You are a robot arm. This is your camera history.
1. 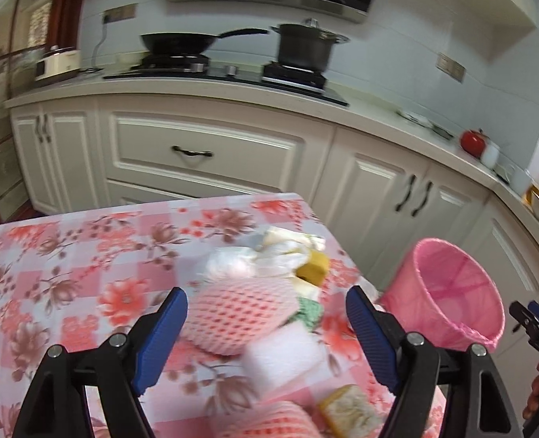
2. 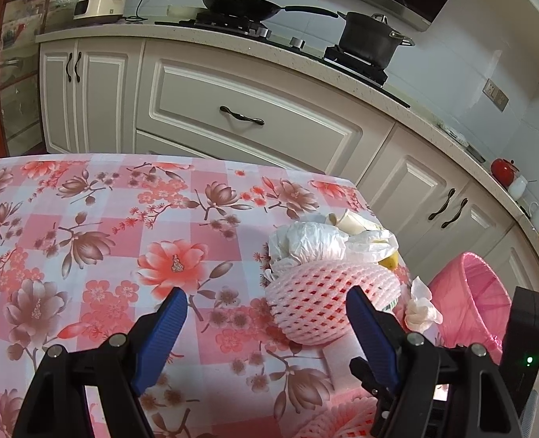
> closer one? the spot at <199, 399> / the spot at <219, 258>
spot at <199, 399>
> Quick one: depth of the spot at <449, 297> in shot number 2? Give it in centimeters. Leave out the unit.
29.3
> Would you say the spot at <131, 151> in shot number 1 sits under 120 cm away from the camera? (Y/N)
Y
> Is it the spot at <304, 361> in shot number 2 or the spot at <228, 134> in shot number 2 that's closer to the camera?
spot at <304, 361> in shot number 2
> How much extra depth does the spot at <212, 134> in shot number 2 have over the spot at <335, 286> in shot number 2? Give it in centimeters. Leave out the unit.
49.1
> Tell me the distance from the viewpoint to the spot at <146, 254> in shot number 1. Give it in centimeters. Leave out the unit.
33.1
